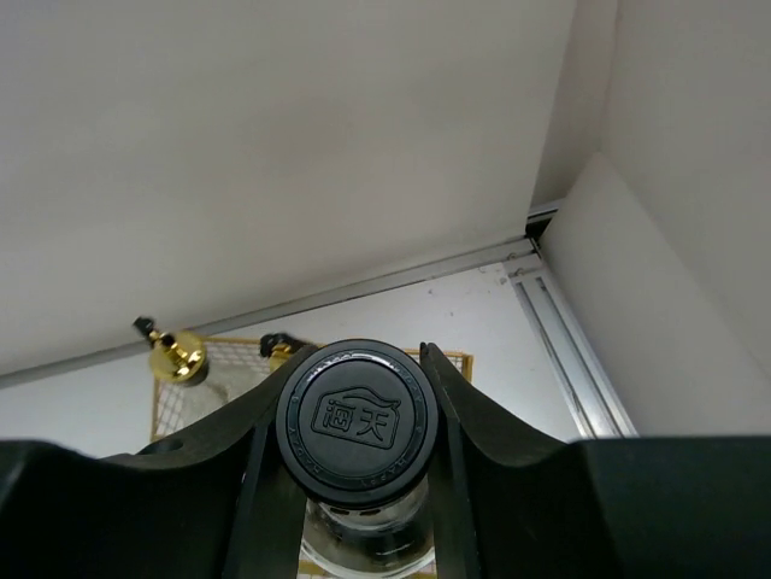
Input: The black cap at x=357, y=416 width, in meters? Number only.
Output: 0.032
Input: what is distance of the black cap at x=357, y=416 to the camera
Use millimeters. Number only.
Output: 100
